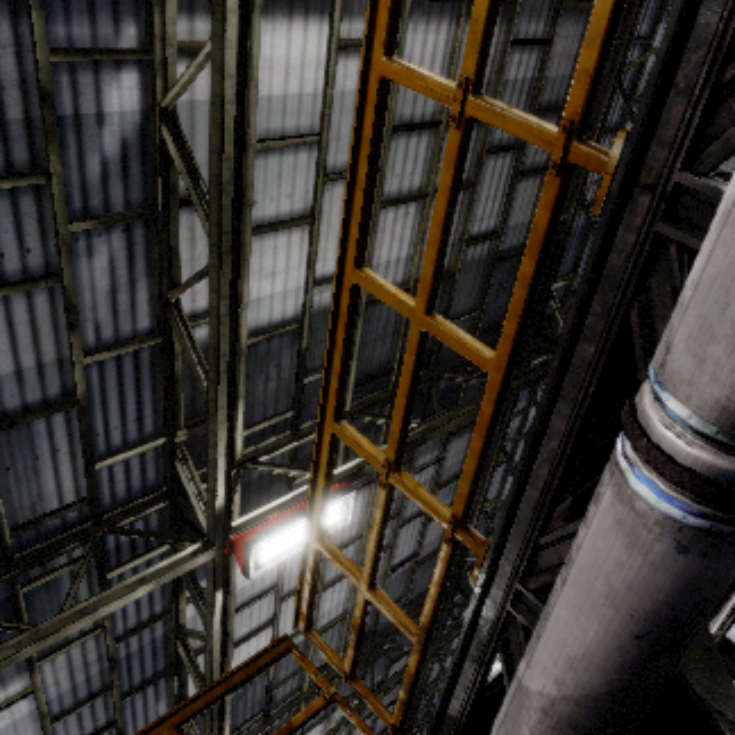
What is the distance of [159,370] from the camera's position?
8.23 meters

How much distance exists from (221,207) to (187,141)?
0.86 metres

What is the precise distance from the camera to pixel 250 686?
44.7 feet

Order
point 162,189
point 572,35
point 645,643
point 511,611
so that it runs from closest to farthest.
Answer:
point 645,643 < point 511,611 < point 162,189 < point 572,35

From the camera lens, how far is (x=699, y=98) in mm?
2081

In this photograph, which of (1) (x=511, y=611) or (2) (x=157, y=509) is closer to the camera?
(1) (x=511, y=611)

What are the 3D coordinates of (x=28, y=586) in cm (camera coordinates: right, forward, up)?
(-375, 849, -247)

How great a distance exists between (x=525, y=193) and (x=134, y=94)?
21.8 ft

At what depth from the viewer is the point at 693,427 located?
1.84m

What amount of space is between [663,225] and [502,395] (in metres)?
1.14

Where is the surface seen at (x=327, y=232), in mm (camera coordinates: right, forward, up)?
(-433, 8855, 1618)

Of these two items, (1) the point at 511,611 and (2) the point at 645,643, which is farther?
(1) the point at 511,611

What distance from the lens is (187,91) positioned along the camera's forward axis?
6.76m

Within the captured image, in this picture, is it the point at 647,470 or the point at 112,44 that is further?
the point at 112,44

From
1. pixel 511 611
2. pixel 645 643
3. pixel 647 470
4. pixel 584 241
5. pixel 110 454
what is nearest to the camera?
pixel 647 470

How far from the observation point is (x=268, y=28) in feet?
22.8

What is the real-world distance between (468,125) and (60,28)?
4319 millimetres

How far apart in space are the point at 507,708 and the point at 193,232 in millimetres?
5884

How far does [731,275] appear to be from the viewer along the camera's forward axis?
5.46 feet

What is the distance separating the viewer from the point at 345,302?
3.78 metres

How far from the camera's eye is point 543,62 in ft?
32.3

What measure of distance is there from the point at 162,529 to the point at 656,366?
866 cm

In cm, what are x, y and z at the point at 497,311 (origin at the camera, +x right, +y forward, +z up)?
(236, 1268, 97)
